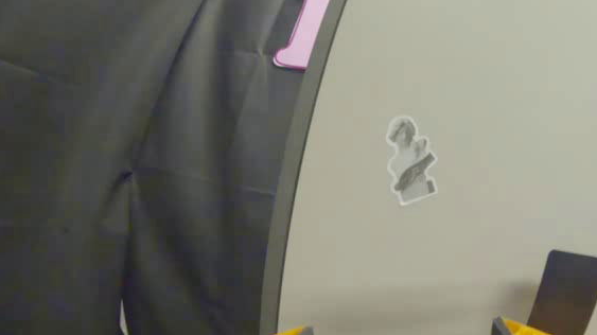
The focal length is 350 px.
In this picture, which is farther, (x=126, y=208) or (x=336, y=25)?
(x=126, y=208)

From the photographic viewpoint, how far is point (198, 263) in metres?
0.99

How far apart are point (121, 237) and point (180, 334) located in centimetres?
39.6

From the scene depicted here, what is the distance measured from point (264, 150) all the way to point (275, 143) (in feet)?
0.12

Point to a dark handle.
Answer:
[563,297]

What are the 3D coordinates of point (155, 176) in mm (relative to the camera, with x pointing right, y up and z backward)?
(-471, -33, -1032)

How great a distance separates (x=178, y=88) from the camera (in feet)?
3.52

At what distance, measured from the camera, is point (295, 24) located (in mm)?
1045

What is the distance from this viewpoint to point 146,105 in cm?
104.1

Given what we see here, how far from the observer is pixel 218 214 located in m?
1.00

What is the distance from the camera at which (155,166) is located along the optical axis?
1.04m

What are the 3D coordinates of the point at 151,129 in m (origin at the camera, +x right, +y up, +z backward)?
(-0.505, 0.134, -1.059)

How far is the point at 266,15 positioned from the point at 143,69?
0.47 m

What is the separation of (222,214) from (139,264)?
366 millimetres

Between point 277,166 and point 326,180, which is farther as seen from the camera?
point 277,166

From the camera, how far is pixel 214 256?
3.248 ft

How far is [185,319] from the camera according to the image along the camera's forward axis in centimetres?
97.6
